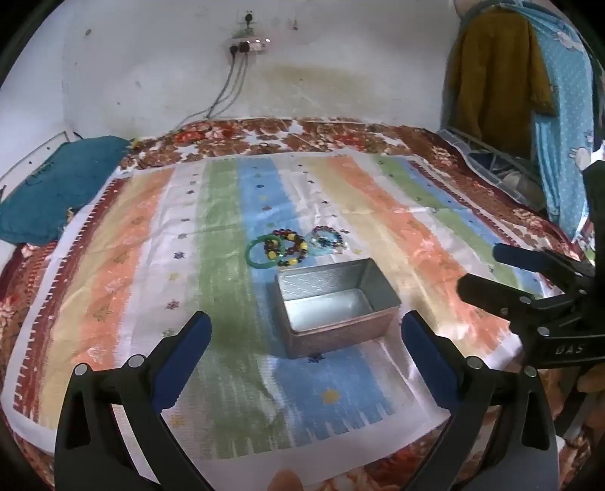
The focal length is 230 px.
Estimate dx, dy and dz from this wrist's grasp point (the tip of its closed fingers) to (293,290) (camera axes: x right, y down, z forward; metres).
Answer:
(-0.018, 0.021, 0.185)

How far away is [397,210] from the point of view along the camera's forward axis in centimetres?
56.4

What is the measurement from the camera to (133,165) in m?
0.663

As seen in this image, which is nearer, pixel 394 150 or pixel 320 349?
pixel 320 349

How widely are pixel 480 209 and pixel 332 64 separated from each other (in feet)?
2.943

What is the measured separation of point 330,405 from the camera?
8.59 inches

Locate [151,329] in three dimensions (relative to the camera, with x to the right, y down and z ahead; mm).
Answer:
(-217, 113, 259)

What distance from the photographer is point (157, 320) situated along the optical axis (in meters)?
0.273

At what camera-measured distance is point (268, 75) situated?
80.2 centimetres

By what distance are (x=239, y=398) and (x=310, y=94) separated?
113.1 cm

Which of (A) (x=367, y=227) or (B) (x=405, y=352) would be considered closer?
(B) (x=405, y=352)

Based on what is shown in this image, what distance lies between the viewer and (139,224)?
0.434m

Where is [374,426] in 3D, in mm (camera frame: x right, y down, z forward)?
(75, 196, 193)

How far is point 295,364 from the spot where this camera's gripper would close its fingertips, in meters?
0.166

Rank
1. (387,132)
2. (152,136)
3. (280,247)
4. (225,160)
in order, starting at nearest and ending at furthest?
1. (280,247)
2. (225,160)
3. (152,136)
4. (387,132)

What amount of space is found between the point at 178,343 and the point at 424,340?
10.1cm

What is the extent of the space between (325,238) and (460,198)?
62.7cm

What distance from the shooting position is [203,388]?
21.6cm

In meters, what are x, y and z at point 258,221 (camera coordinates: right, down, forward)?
(-0.101, -0.058, 0.479)

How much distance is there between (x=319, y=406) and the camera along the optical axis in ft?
0.711

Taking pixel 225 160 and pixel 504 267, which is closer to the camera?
pixel 504 267

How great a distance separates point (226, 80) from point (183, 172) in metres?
0.502

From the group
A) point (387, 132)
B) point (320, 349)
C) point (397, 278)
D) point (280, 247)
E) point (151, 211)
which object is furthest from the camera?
point (387, 132)

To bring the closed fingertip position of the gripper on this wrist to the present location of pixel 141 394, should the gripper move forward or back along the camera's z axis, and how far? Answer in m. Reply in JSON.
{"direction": "back", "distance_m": 0.082}

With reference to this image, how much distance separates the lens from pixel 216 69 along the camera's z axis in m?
0.714

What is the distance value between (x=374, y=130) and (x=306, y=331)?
1102 mm

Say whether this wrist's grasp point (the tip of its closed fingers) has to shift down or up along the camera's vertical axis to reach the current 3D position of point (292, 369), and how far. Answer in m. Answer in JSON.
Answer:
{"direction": "down", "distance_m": 0.110}
